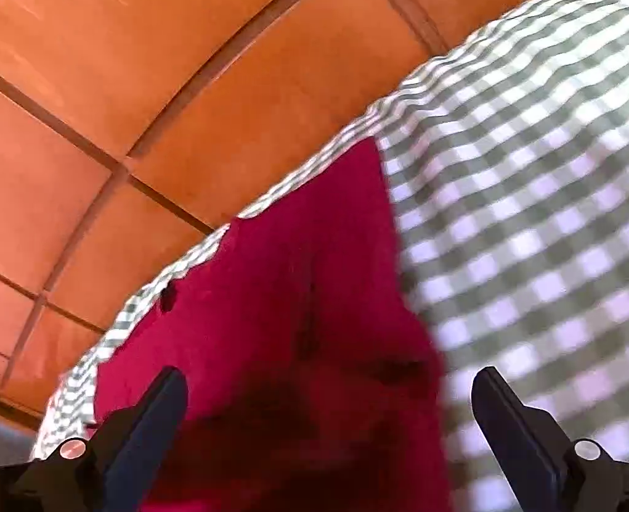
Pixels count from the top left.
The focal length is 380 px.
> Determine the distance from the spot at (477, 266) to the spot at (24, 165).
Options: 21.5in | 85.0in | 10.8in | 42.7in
21.5in
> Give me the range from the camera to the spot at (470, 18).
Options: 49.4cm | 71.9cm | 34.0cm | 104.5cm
34.0cm
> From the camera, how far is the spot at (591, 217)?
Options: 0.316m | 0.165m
0.165m
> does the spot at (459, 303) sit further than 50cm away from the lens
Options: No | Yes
No
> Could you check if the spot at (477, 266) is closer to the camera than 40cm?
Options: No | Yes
Yes
